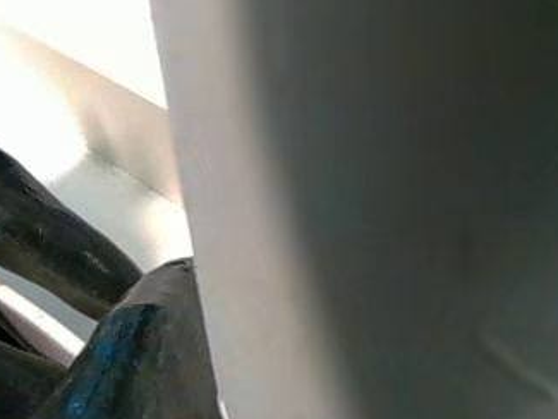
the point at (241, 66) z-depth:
0.05 meters
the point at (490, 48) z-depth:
0.06 meters
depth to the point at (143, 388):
0.07 meters
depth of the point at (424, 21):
0.06 meters
